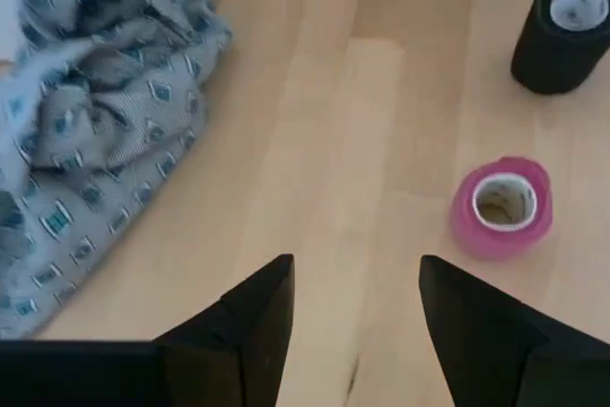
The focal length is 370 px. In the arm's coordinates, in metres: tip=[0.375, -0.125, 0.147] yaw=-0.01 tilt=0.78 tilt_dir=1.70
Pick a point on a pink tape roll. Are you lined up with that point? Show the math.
Pink tape roll: pixel (510, 182)
Going straight down, the gripper lands at: (367, 325)
Offset right in the picture ~ 0.078 m
Offset up in the picture ~ 0.061 m
Picture right, in the arm's axes = (cos(yaw), sin(yaw)) = (cos(-0.01), sin(-0.01)) = (1.000, -0.010)
Picture up, in the arm's axes = (-sin(yaw), cos(yaw)) = (0.010, 1.000)
Move = offset right * picture right + offset up * picture up = 0.078 * (1.000, -0.010) + 0.061 * (0.010, 1.000) = (0.079, 0.060) m
Target = tip + move = (0.375, -0.125) + (0.079, 0.060) = (0.454, -0.065) m
Length of the move = sqrt(0.079**2 + 0.060**2) = 0.099 m
Lined up (within 0.02 m)? 0.099 >= 0.02, so no
